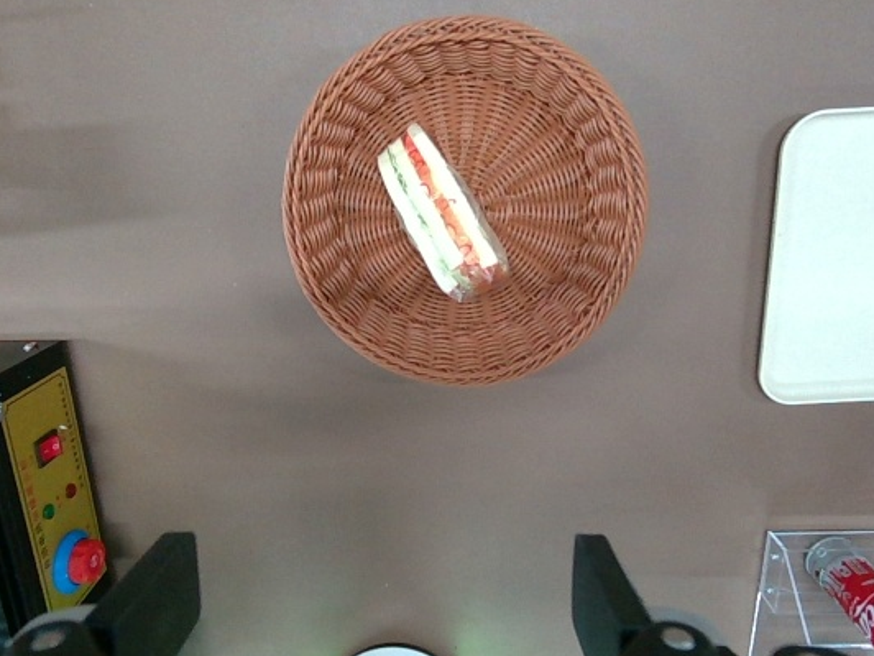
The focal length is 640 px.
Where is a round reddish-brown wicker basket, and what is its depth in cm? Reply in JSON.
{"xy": [565, 281], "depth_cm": 56.3}
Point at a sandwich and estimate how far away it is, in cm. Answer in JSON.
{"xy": [442, 216], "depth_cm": 46.9}
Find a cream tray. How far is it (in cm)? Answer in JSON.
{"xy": [869, 250], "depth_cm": 56.7}
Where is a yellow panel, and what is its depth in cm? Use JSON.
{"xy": [23, 480], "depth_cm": 54.0}
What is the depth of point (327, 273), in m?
0.545
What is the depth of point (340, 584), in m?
0.687
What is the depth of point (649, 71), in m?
0.528
